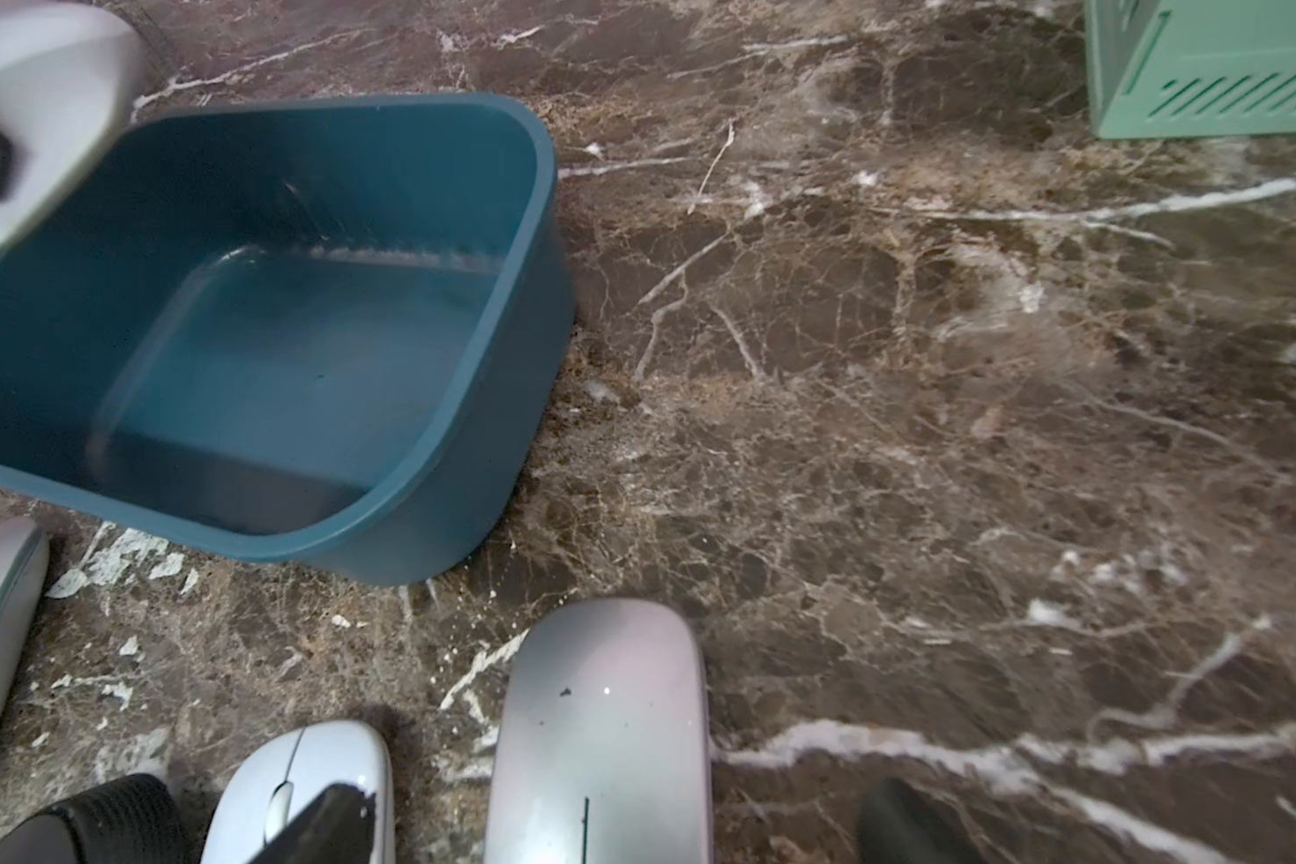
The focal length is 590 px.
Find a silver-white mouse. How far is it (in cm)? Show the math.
Position in the image: (597, 851)
Opposite edges: (489, 803), (710, 803)
Size in pixels = 710 - 489 = 221 px
True size ≈ 5.6 cm
Depth = focal length * true size / size in pixels = 590 * 5.6 / 221 = 15.0 cm
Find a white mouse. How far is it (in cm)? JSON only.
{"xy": [338, 752], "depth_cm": 17.4}
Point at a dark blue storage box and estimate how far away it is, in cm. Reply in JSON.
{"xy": [250, 362], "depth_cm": 27.8}
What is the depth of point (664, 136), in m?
0.277
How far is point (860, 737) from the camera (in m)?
0.158
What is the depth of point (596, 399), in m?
0.224
